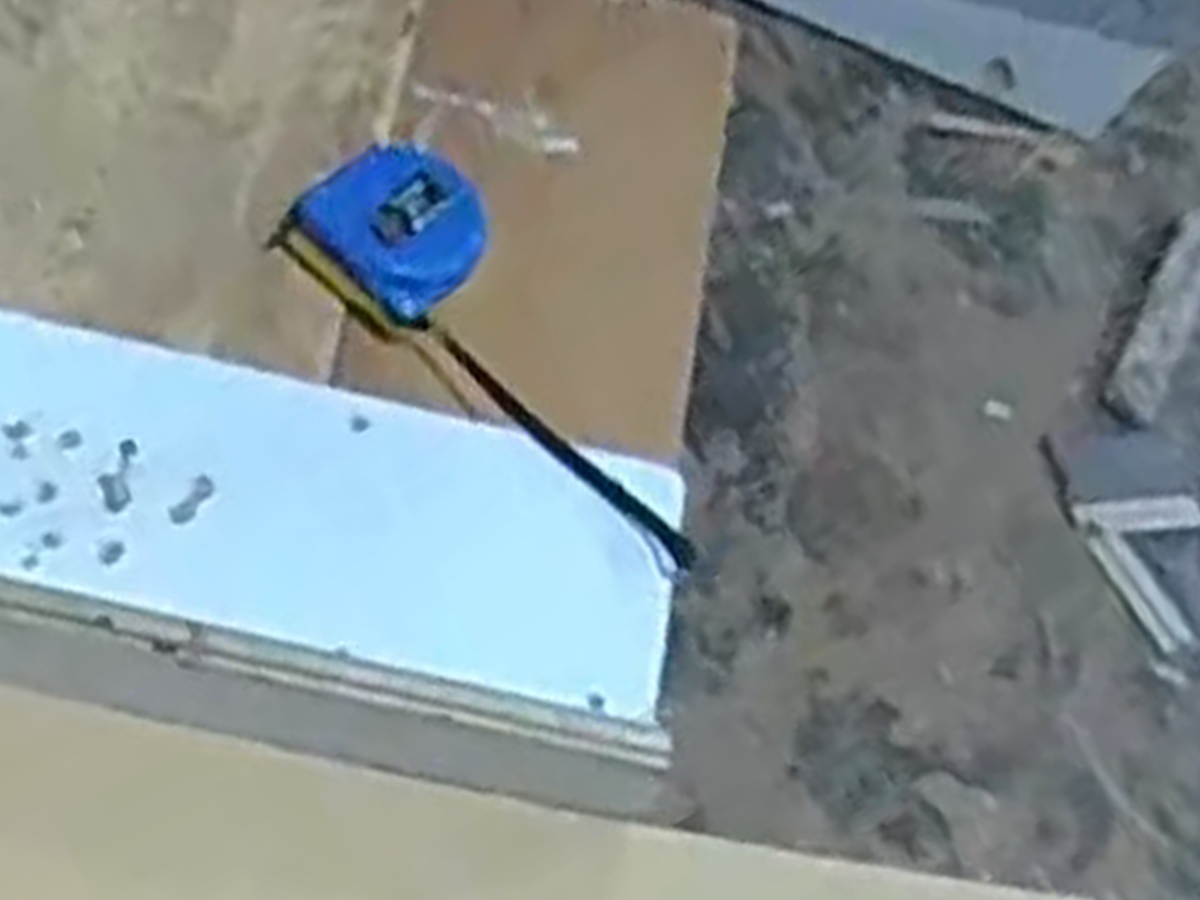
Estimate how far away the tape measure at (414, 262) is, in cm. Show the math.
Edge pixels: (283, 214), (697, 556)
Actual span ~ 20.5 cm
Span in the image = sqrt((697 - 283)**2 + (556 - 214)**2) = 537 px
Focal length ~ 1930 px
Depth = focal length * actual span / span in the image = 1930 * 20.5 / 537 = 73.7 cm
